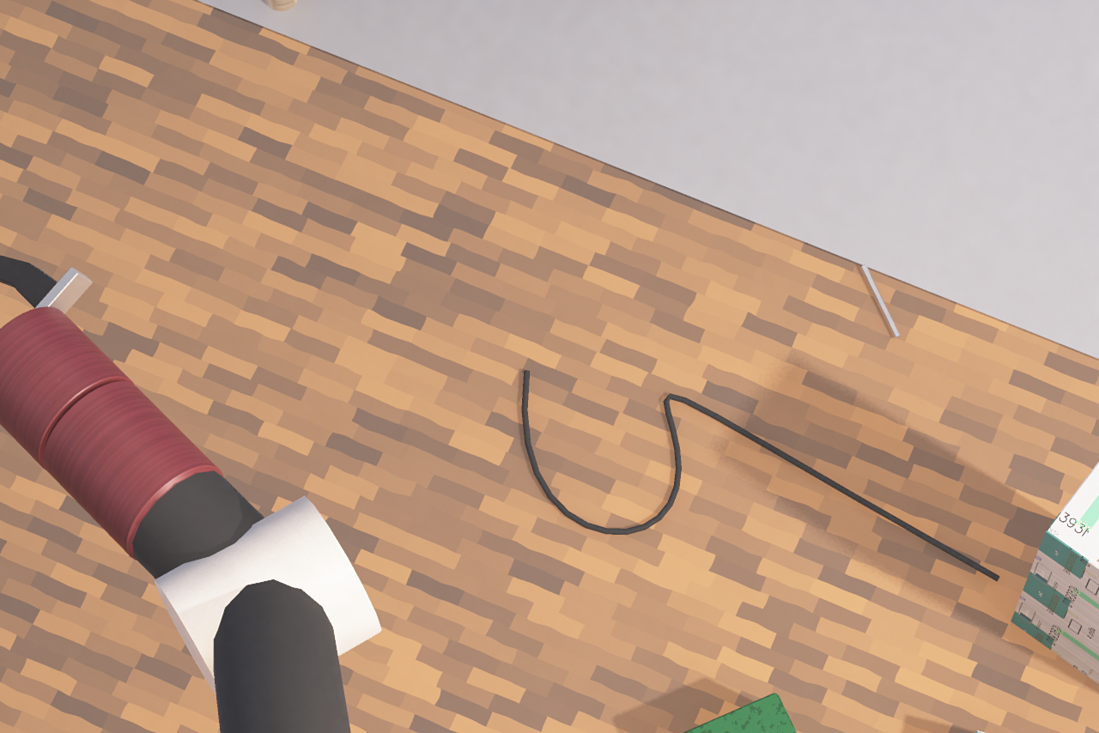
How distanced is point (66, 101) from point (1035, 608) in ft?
2.161

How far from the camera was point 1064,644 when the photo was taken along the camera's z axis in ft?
6.882

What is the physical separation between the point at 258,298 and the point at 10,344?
323mm

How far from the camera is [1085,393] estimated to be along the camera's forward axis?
2177 millimetres

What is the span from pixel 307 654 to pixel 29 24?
64.7cm

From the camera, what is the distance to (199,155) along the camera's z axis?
7.327ft

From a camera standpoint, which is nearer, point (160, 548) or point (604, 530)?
point (160, 548)

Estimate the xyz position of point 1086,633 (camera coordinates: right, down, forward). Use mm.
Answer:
(297, 148, 2057)

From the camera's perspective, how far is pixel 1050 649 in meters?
2.121

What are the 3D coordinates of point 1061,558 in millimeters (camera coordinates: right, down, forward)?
(274, 103, 1987)

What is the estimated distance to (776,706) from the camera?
6.800 feet

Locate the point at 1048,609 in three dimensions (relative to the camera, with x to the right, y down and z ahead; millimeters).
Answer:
(278, 136, 2068)

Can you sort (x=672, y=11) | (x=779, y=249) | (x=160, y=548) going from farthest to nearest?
(x=672, y=11) > (x=779, y=249) > (x=160, y=548)

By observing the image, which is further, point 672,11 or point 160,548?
point 672,11

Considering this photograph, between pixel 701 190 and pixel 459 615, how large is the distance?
0.993 meters

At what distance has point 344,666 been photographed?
6.962ft

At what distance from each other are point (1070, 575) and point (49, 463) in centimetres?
55.0

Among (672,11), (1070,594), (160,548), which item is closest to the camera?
(160,548)

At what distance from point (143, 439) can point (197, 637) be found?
0.119 meters

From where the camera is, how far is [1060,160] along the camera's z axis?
3.072 metres

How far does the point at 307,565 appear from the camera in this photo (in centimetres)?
181.3

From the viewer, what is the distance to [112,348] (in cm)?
219.1

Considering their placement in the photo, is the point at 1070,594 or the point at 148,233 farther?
the point at 148,233
